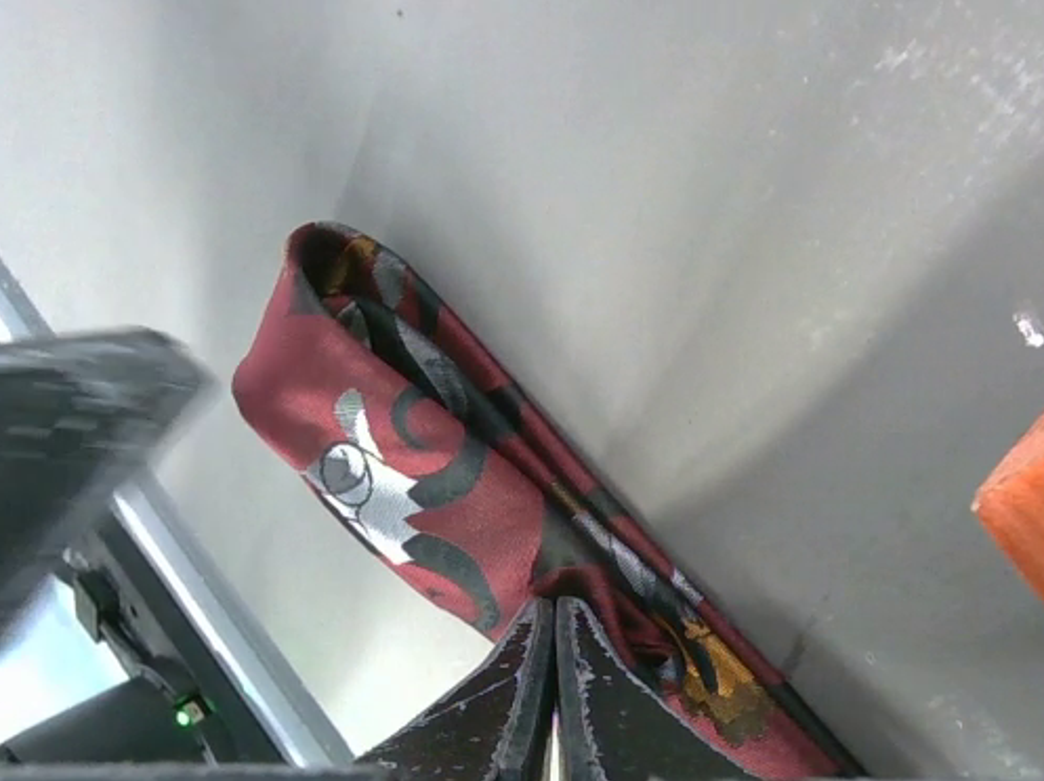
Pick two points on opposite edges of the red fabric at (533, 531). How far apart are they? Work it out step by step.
Physical size ~ 3.7 cm
Edge pixels: (449, 610), (593, 476)
Size in pixels = sqrt((593 - 449)**2 + (610 - 476)**2) = 197 px
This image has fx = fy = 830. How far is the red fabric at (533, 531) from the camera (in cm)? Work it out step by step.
Depth = focal length * physical size / size in pixels = 830 * 3.7 / 197 = 15.6 cm
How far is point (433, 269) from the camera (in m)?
0.156
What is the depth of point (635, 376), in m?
0.134
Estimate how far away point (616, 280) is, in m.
0.130
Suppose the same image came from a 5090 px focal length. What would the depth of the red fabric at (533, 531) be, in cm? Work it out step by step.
Depth = focal length * physical size / size in pixels = 5090 * 3.7 / 197 = 95.6 cm
